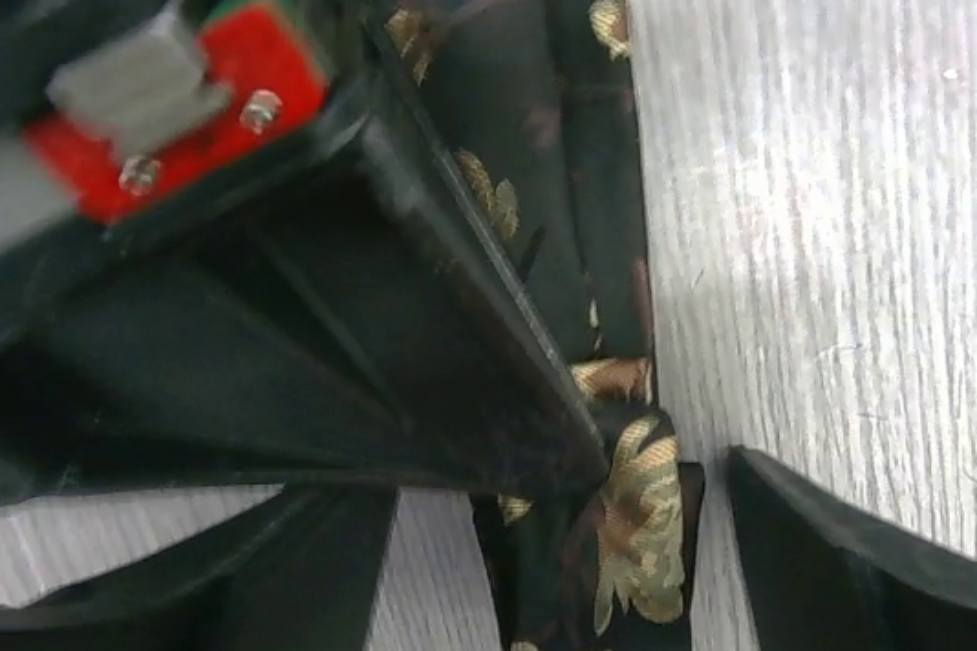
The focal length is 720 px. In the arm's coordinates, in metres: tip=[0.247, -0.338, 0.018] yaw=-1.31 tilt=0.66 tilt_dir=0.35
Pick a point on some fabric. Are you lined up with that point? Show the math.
Fabric: pixel (507, 22)
Spot straight below the gripper: (560, 463)
Gap right in the picture: about -0.008 m
Gap up in the picture: about 0.083 m
Picture right, in the arm's axes = (cos(yaw), sin(yaw)) = (cos(-1.31), sin(-1.31)) = (0.258, -0.966)
Picture up, in the arm's axes = (-sin(yaw), cos(yaw)) = (0.966, 0.258)
Move = gap right * picture right + gap up * picture up = -0.008 * (0.258, -0.966) + 0.083 * (0.966, 0.258) = (0.078, 0.029) m
Goal = tip + move = (0.247, -0.338) + (0.078, 0.029) = (0.325, -0.309) m
Length of the move = sqrt(0.078^2 + 0.029^2) = 0.083 m
Lined up (within 0.02 m)? 0.083 >= 0.02, so no
